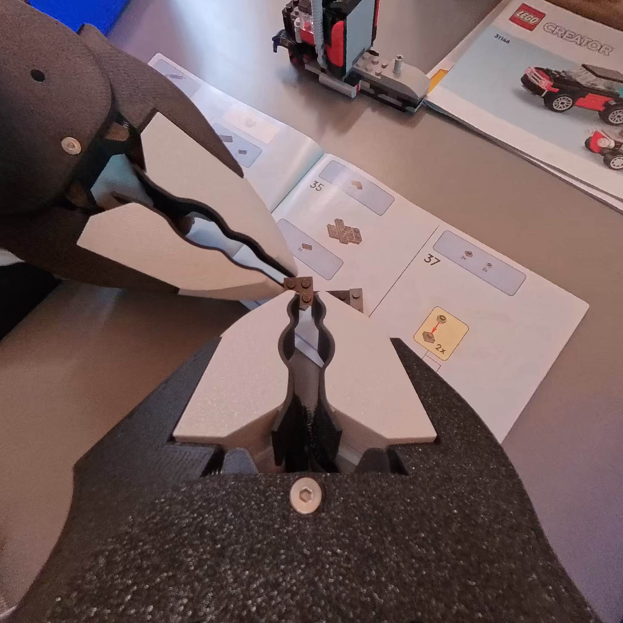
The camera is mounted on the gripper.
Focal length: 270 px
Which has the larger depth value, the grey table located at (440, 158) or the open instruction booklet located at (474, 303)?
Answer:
The grey table.
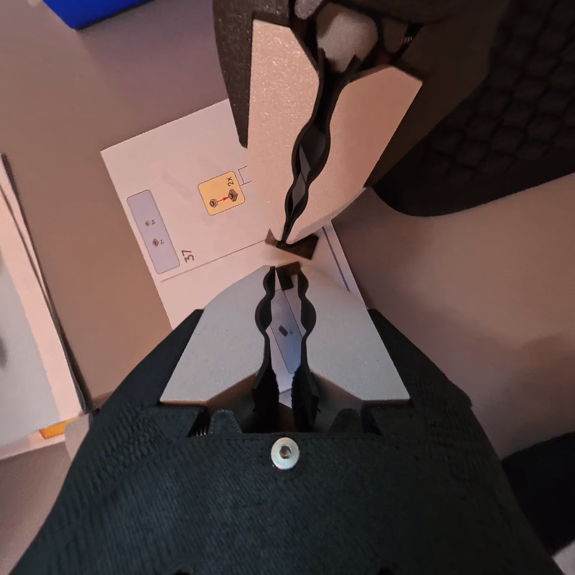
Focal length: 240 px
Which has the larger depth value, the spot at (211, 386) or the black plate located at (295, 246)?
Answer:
The black plate located at (295, 246).
